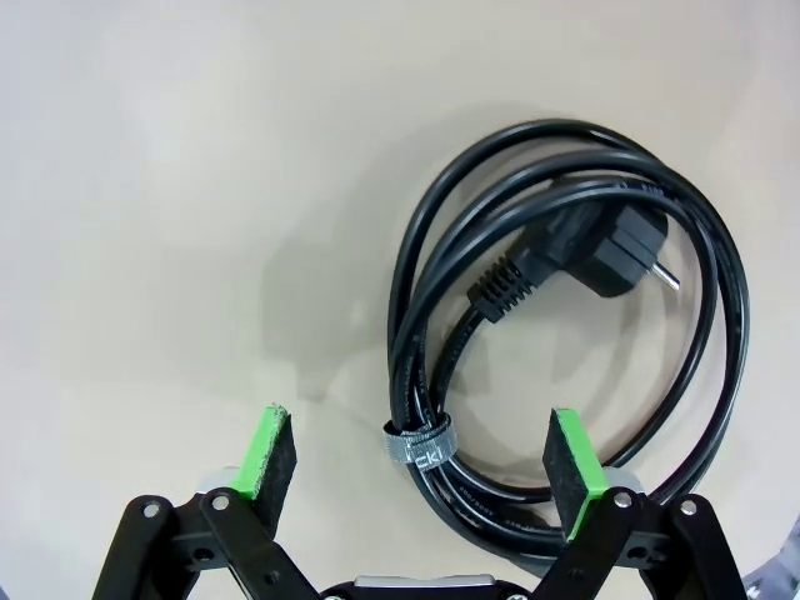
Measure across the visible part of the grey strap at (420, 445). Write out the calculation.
True size ≈ 2.4 cm
Edges: (390, 455), (455, 435)
Apparent size = √((455 - 390)² + (455 - 435)²) = 68 px
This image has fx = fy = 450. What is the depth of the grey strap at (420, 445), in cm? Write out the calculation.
Distance = focal length × true size / apparent size = 450 × 2.4 / 68 = 15.9 cm
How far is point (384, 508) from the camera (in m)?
0.176
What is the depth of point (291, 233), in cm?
15.0
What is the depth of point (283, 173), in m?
0.145
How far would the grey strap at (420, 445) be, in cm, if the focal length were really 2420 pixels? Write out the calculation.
Distance = focal length × true size / apparent size = 2420 × 2.4 / 68 = 85.4 cm
